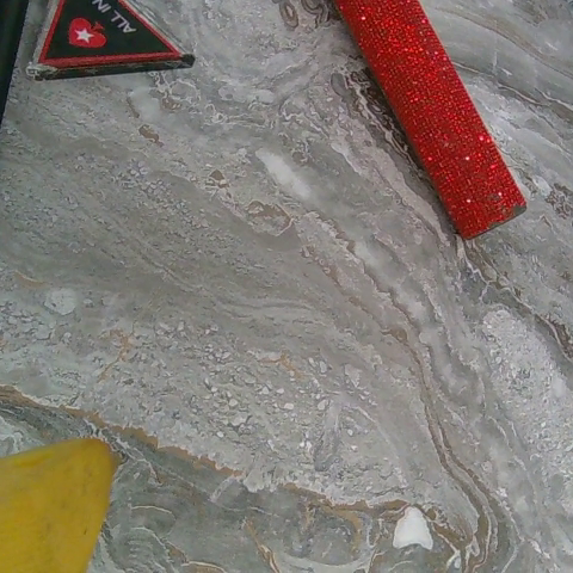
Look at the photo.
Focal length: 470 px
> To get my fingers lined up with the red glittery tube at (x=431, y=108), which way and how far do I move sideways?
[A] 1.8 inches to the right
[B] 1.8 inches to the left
[A] 1.8 inches to the right
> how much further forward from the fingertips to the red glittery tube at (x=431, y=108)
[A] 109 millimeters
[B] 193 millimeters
[B] 193 millimeters
